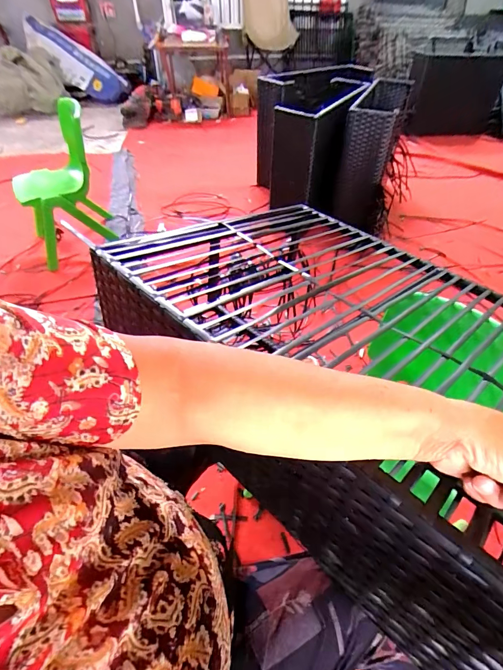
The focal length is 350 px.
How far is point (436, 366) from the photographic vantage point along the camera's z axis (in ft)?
1.345

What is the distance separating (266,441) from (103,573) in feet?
0.468

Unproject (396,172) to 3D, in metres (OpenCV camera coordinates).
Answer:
(0.644, -0.709, 1.573)

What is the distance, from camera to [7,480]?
19.4 cm

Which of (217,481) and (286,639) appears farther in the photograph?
(217,481)

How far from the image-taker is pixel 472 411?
25.3 cm

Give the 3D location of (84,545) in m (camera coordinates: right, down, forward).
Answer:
(-0.107, 0.136, 0.221)

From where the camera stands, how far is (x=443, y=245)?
155.3cm

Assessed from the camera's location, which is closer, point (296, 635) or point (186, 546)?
point (186, 546)

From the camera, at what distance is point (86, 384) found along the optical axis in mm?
222

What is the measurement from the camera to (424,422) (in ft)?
0.838

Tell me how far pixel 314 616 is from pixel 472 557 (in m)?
0.202

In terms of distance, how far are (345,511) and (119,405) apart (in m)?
0.225

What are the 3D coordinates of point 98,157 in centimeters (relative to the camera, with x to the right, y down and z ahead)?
(-83.4, -96.1, 203.5)

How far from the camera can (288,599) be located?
36.5 cm

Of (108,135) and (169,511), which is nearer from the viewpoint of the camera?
(169,511)

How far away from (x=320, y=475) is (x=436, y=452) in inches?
4.18

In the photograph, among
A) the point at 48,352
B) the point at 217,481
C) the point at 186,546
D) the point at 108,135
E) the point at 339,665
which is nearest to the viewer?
the point at 48,352

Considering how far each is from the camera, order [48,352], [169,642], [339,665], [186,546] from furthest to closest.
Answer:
[339,665] → [186,546] → [169,642] → [48,352]

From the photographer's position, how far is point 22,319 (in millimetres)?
208

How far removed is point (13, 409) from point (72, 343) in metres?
0.049

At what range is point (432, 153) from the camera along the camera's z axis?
2.187m

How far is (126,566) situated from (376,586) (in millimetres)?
238
